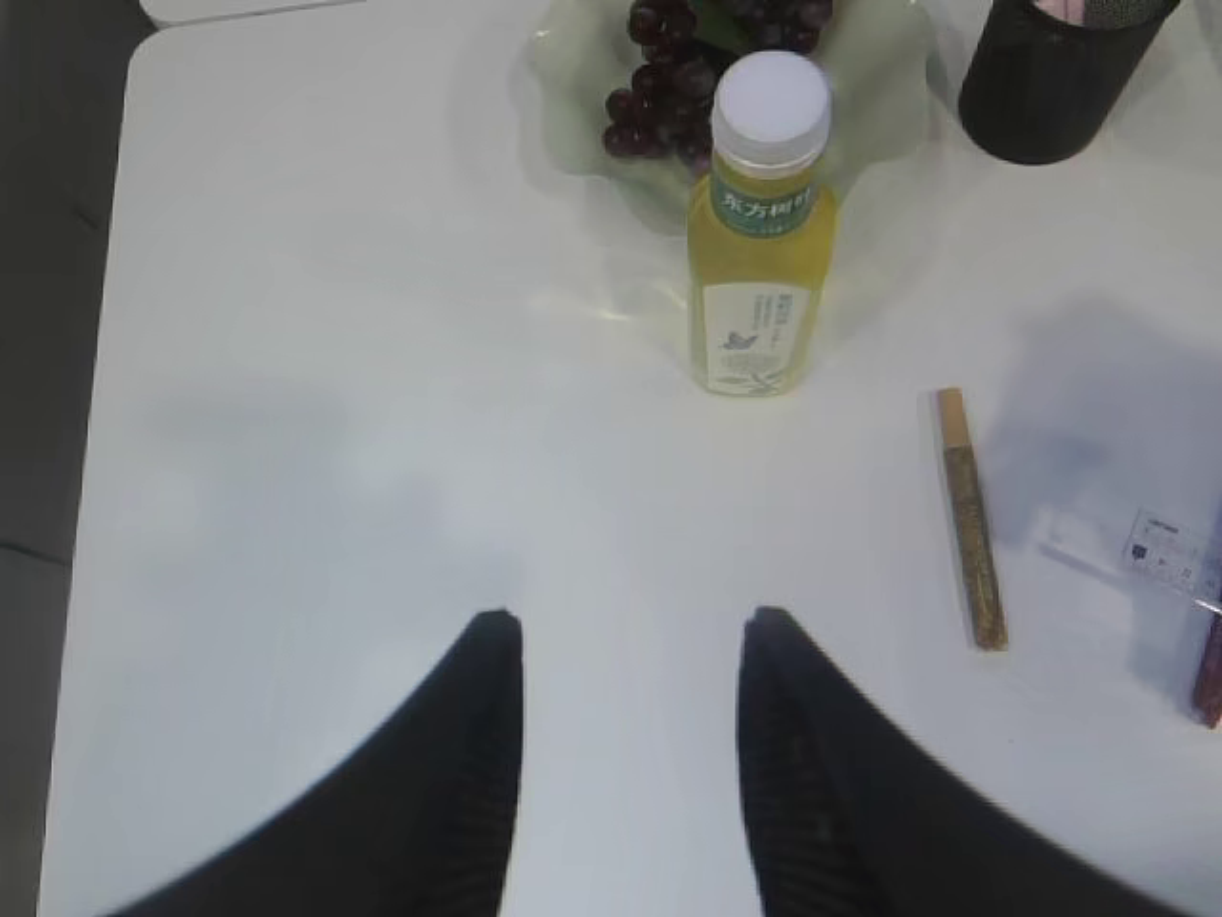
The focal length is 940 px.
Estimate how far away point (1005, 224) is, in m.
0.52
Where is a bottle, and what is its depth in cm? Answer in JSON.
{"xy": [760, 220], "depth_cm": 35.6}
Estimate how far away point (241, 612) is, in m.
0.48
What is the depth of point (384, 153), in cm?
57.4
